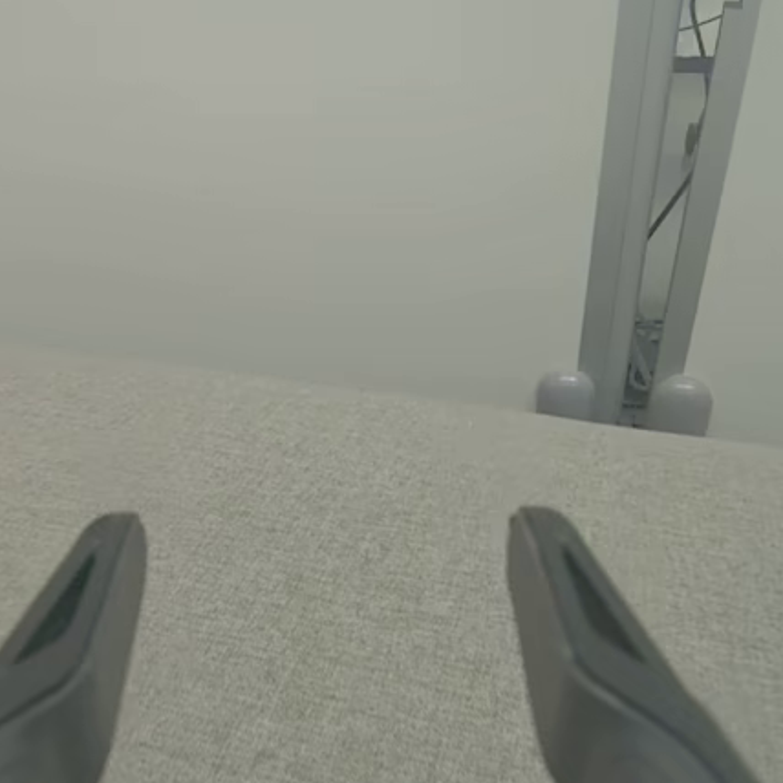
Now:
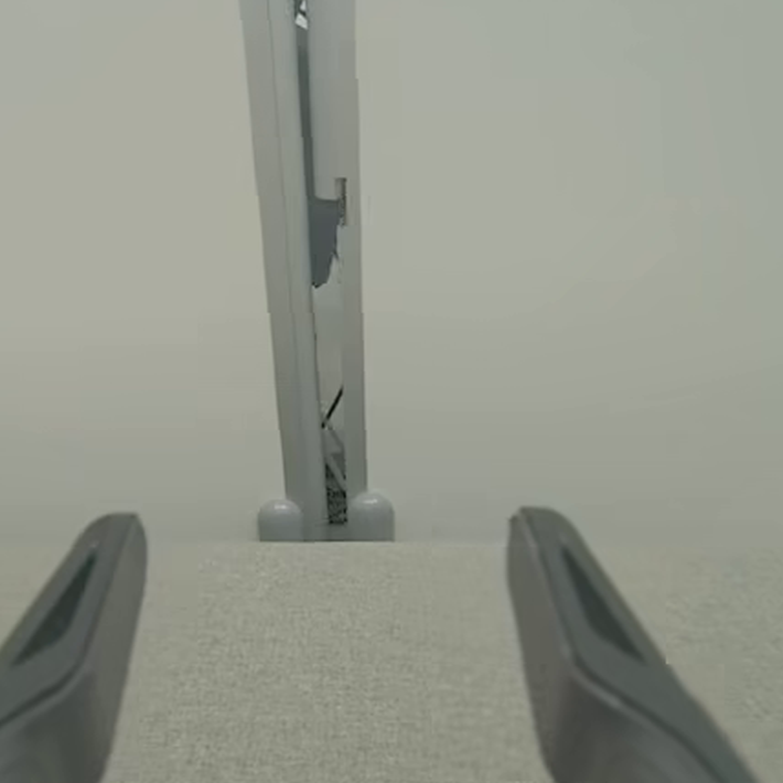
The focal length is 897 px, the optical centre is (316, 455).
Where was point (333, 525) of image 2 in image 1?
[629, 409]
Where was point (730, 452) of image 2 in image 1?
out of view
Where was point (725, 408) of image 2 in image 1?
out of view
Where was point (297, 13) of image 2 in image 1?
out of view
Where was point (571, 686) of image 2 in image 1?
on the gripper
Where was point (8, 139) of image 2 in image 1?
out of view
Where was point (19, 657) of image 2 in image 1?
on the gripper
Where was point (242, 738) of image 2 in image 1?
hidden
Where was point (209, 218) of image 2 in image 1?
out of view
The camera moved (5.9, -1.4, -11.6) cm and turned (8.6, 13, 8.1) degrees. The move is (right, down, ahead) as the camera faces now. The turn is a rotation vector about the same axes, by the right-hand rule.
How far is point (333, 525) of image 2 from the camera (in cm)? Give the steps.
In image 1: (629, 409)
Lens distortion: small
Without the rotation = (629, 409) rotated by (-8.6, -13, -8.1) degrees = (415, 515)
Shift in x = 415 - 333 = 82 px
Pixels from centre = 415 - 316 = 99 px
Depth = (focal length × move right - pixels from centre × move ahead) / shift = (897 × 5.9 - 99 × (-11.6)) / 82 = (5292.3 - (-1148.4)) / 82 = 6440.7 / 82 = 78.5 cm
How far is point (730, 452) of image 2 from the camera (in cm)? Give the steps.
In image 1: out of view, so can't triangulate
Depth by eye ≈ 72.2 cm
